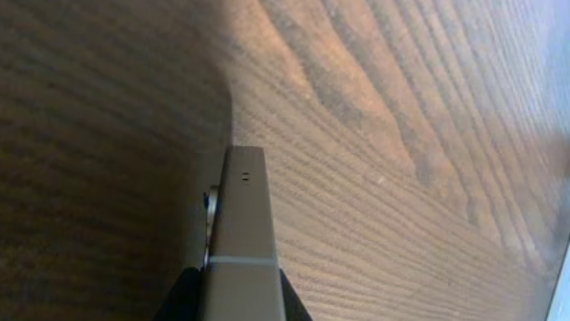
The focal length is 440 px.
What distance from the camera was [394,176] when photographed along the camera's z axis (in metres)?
0.19

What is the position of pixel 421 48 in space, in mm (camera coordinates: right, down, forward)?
(54, -45, 180)

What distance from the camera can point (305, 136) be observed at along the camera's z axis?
13.5cm

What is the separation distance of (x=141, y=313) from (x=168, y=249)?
0.052 feet

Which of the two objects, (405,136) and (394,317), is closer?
(405,136)

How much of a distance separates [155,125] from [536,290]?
1.694 ft

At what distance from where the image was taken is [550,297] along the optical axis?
582 millimetres

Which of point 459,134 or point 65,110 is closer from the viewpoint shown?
point 65,110

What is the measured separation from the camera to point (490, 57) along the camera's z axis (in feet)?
0.80

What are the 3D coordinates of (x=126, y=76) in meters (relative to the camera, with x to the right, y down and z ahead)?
(-0.032, -0.017, 0.085)

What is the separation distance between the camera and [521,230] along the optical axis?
0.38 meters

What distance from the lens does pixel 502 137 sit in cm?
29.0

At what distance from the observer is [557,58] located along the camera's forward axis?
353 mm

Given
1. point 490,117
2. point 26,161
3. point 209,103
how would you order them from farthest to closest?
point 490,117, point 209,103, point 26,161

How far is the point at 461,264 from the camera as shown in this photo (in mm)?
280

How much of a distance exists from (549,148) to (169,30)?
394 millimetres

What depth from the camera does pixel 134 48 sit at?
0.09 m

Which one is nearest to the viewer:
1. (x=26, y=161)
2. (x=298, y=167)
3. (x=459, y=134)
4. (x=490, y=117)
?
(x=26, y=161)

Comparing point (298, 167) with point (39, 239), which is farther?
point (298, 167)

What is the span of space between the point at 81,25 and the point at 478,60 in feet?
0.68

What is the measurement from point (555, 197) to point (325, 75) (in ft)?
1.37

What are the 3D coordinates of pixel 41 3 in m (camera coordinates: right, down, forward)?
(-0.042, -0.027, 0.070)

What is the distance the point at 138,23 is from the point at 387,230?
14.1 cm
